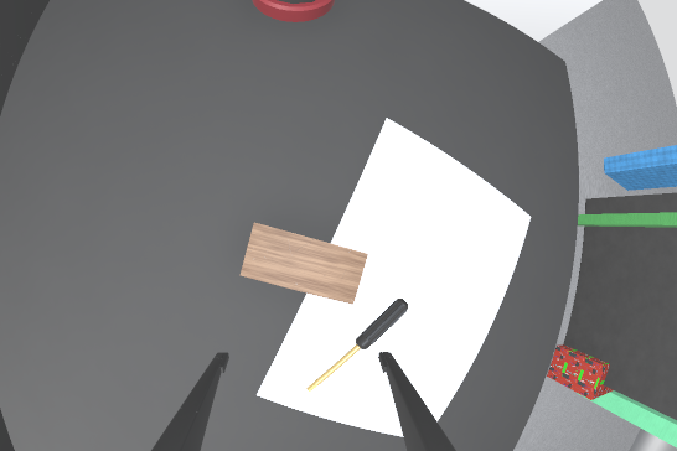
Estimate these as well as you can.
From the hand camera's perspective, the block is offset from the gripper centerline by 4.4 centimetres up.
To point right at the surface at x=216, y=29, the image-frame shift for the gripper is up.
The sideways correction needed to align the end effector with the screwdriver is 5.7 centimetres right.
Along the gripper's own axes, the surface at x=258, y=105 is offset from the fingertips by 4.0 centimetres left, 15.9 centimetres up and 12.6 centimetres forward.
